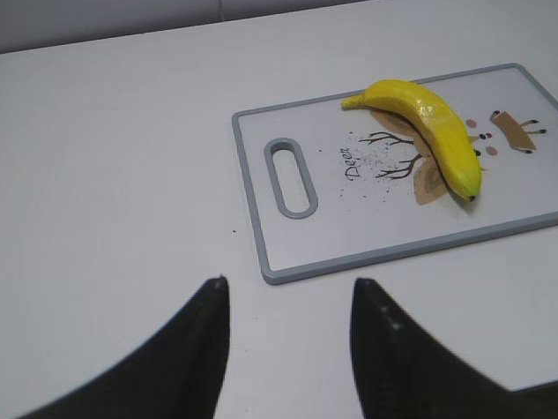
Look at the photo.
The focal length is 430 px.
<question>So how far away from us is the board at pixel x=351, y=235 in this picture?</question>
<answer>39.6 cm.</answer>
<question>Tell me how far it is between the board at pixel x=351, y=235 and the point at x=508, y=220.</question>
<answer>14.5 cm.</answer>
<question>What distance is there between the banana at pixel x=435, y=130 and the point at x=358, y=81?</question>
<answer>14.4 cm.</answer>
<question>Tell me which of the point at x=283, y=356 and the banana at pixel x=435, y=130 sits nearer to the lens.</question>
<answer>The point at x=283, y=356.</answer>
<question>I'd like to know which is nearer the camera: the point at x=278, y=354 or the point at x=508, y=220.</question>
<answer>The point at x=278, y=354.</answer>
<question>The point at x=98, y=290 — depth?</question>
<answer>38.2 cm.</answer>
